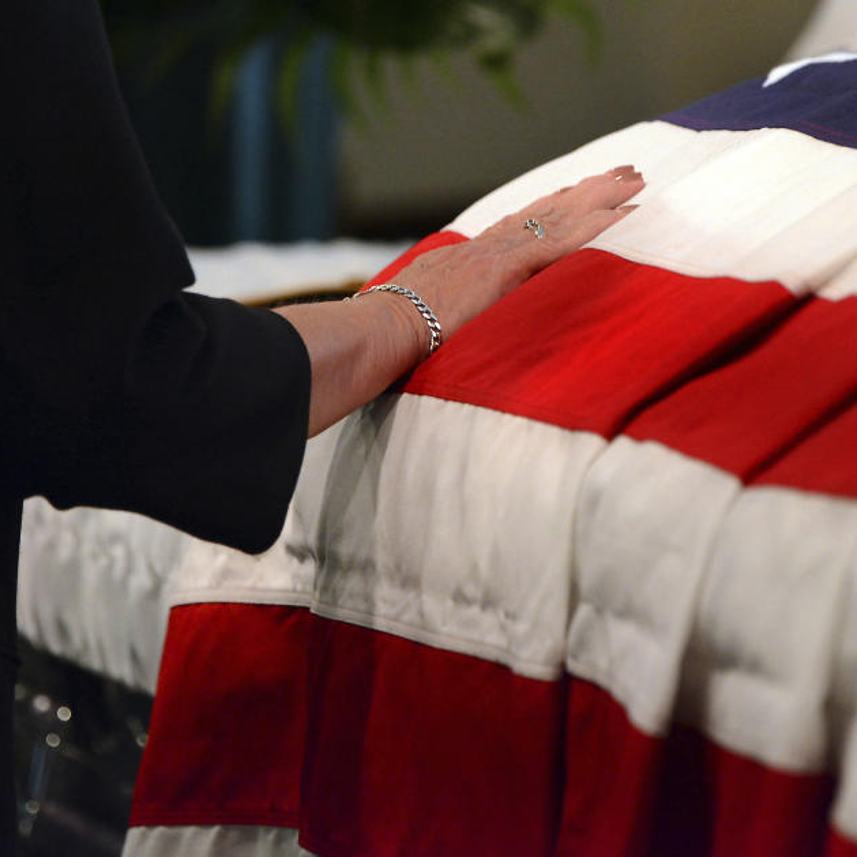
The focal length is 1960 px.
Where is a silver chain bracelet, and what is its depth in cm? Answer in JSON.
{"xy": [417, 305], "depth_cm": 141.3}
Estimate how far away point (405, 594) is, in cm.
133.1
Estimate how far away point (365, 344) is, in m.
1.36
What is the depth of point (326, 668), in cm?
137.5
